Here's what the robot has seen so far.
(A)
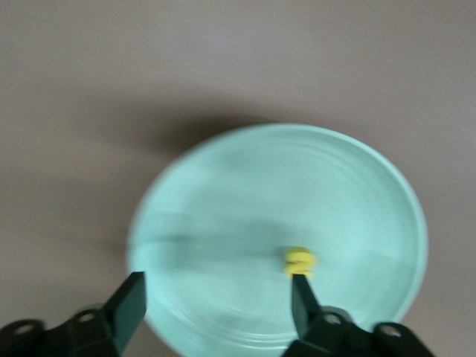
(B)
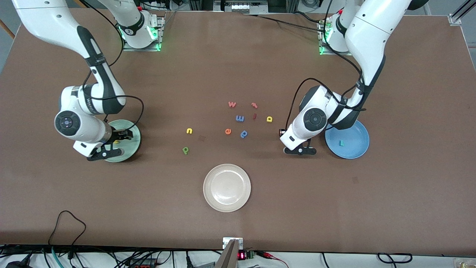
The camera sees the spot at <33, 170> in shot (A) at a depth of 19.4 cm.
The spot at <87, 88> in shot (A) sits 18.0 cm from the camera.
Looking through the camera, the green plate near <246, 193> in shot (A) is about 19.6 cm away.
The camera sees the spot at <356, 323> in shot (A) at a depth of 22.1 cm.
